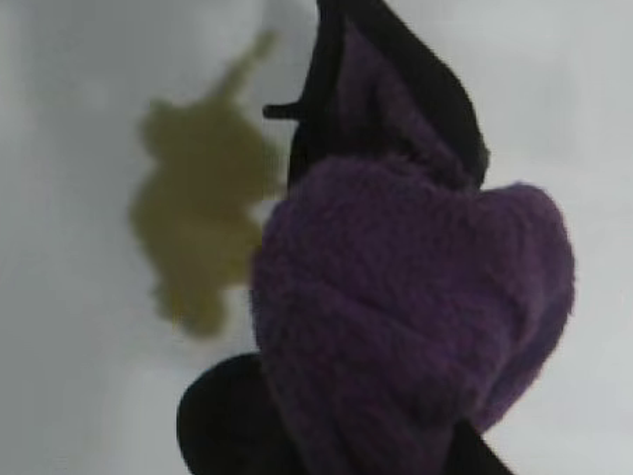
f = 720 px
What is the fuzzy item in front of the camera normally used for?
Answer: wiping and cleaning surfaces
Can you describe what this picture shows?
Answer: A fuzzy purple cloth and some black parts are seen above a pale surface with a yellowish-brown stain on it.
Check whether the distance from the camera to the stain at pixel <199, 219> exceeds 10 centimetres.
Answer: Yes.
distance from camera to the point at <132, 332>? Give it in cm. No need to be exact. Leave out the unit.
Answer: 22
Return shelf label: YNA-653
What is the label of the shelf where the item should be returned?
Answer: The return shelf label is YNA-653.
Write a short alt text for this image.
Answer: A purple cloth next to a yellowish-brown stain on a pale surface.
